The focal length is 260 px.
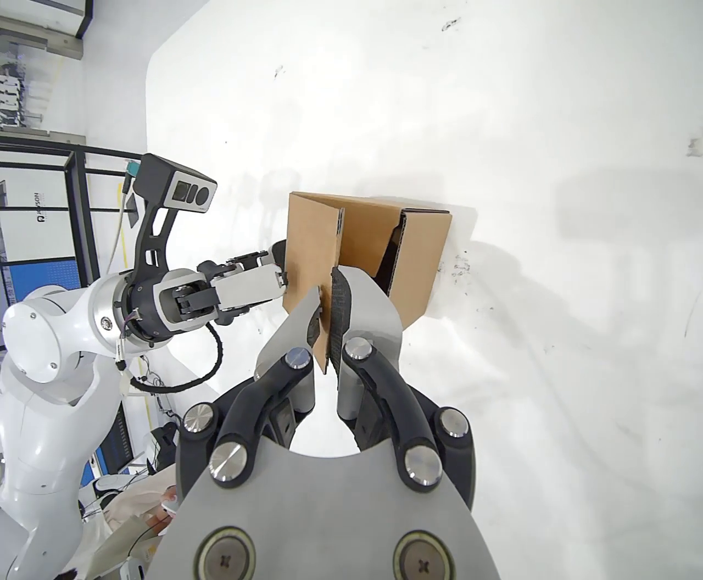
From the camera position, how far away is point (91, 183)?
7.430 ft

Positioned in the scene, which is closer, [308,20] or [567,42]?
[567,42]

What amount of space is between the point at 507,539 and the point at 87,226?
50.09 inches

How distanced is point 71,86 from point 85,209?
3143 mm

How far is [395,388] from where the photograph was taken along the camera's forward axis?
2.98 inches

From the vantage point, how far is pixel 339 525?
47 mm

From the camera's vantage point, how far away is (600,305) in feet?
0.463

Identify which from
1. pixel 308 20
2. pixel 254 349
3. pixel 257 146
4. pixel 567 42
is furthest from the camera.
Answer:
pixel 254 349

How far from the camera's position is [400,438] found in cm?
6.2

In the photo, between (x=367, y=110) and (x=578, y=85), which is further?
(x=367, y=110)

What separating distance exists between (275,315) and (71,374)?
0.195 m

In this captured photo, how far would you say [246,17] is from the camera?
289mm

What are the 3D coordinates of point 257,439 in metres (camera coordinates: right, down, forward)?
(-0.019, 0.040, 0.063)

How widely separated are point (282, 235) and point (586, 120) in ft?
0.872

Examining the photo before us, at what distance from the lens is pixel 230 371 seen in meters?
0.399

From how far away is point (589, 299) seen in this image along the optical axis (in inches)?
5.68

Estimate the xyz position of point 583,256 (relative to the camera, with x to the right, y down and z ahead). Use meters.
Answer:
(0.144, -0.011, 0.144)

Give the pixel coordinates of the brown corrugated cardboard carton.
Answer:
[373, 241]
